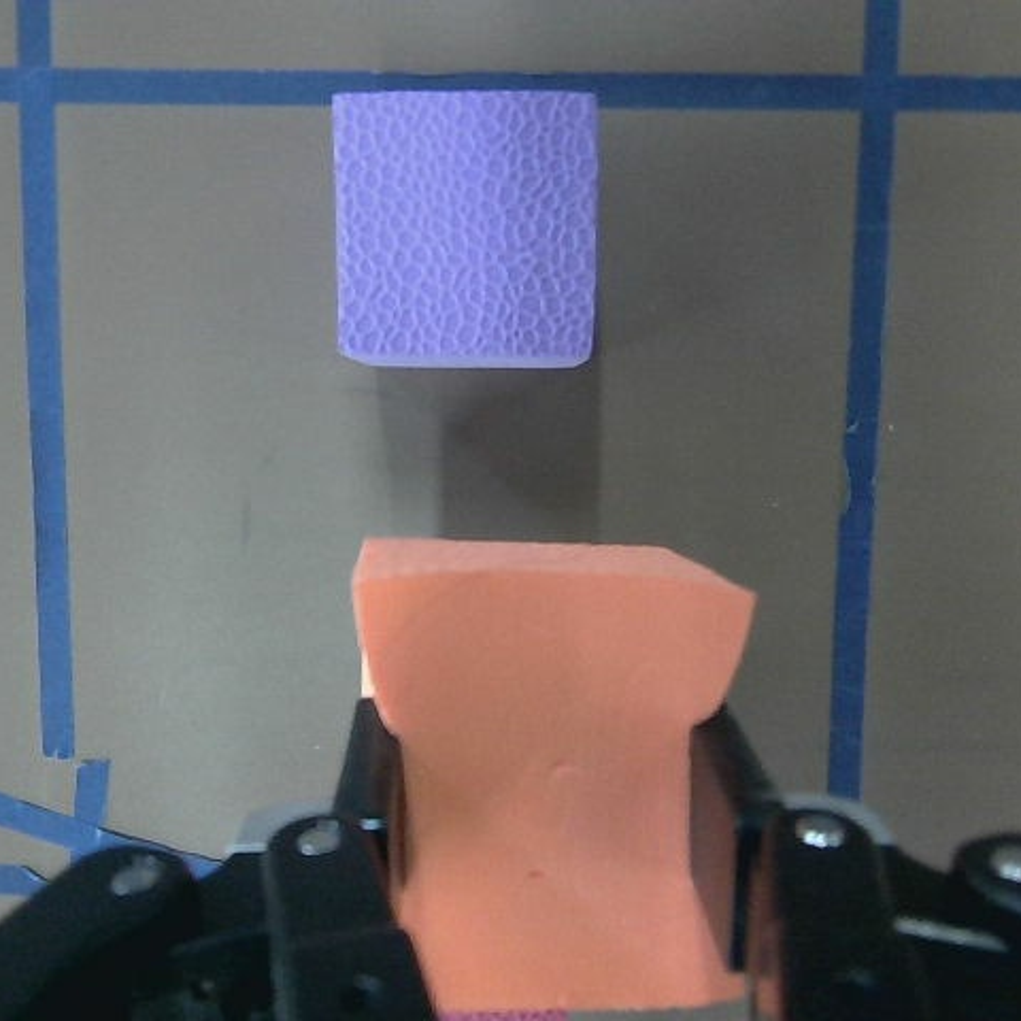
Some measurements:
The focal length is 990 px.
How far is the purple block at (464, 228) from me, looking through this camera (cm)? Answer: The z-distance from the camera to the purple block at (464, 228) is 22.0 centimetres.
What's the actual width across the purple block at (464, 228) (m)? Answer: The breadth of the purple block at (464, 228) is about 0.058 metres.
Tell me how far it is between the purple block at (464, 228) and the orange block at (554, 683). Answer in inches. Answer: The 3D distance between the purple block at (464, 228) and the orange block at (554, 683) comes to 4.7 inches.
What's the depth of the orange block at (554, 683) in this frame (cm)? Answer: Looking through the camera, the orange block at (554, 683) is about 14.2 centimetres away.
